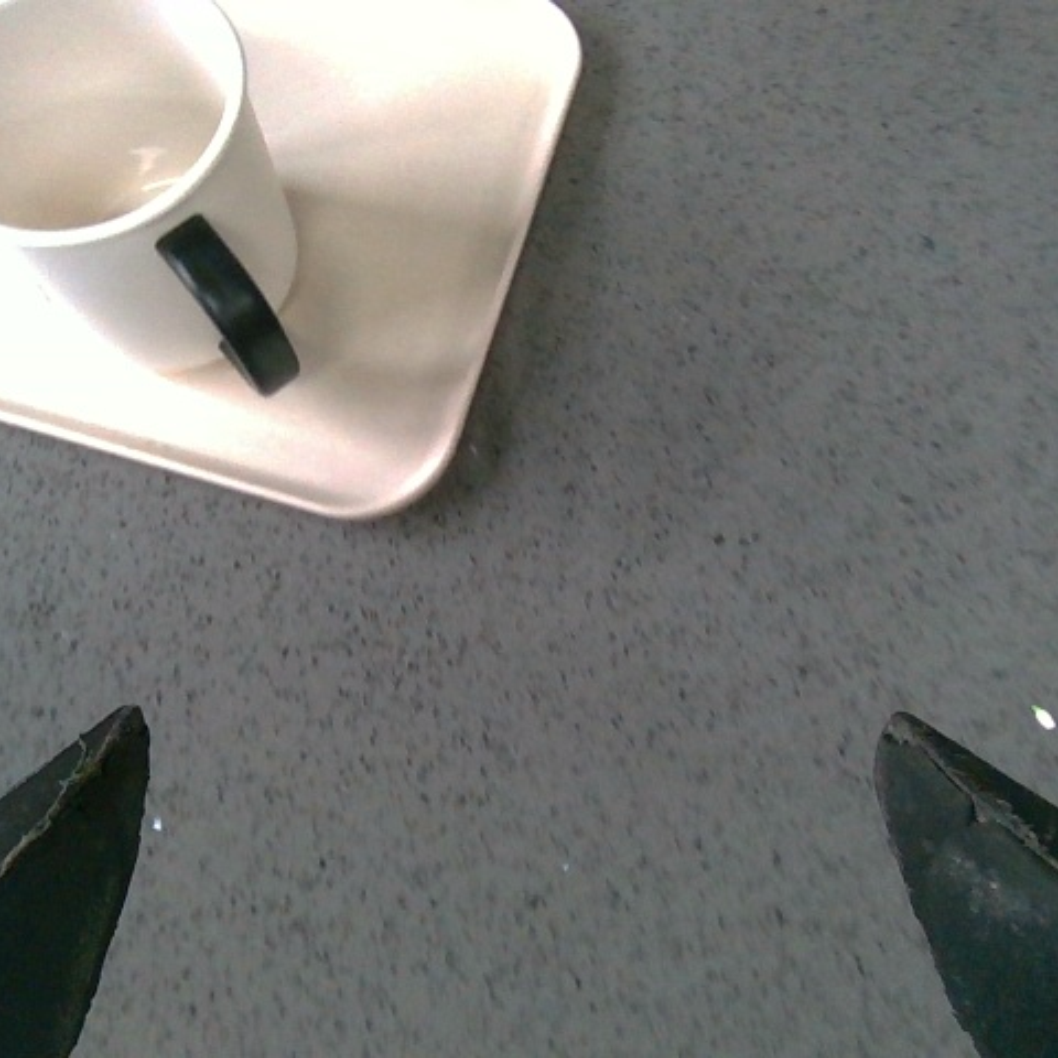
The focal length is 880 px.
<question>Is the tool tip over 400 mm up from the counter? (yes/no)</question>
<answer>no</answer>
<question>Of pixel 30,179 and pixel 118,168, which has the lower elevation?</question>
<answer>pixel 118,168</answer>
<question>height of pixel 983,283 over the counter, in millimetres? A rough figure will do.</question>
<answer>0 mm</answer>
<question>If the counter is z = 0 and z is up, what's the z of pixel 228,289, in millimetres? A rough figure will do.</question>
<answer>72 mm</answer>
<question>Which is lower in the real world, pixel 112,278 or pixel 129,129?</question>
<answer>pixel 129,129</answer>
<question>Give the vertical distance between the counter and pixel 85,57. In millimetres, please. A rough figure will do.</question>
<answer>74 mm</answer>
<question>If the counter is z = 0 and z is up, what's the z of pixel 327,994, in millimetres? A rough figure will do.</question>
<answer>0 mm</answer>
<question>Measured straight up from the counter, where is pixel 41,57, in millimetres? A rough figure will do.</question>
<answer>76 mm</answer>
